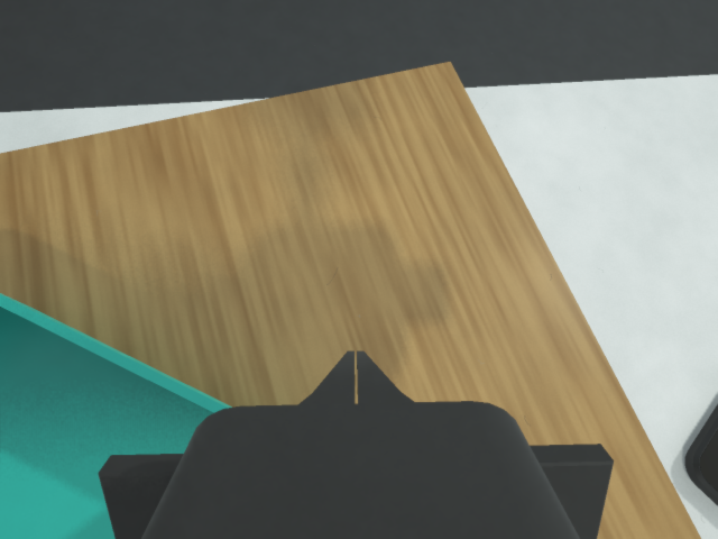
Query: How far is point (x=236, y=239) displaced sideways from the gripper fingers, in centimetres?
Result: About 6.2 cm left, I think.
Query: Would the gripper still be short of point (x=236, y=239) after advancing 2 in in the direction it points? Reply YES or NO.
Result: YES
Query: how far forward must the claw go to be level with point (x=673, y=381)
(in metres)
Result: 0.059 m in the pointing direction.
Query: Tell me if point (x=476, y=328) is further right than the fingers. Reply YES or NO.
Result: YES
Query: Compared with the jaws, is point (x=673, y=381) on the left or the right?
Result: Right, that's it.
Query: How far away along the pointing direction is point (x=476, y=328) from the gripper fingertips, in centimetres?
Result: About 6.9 cm, forward only.
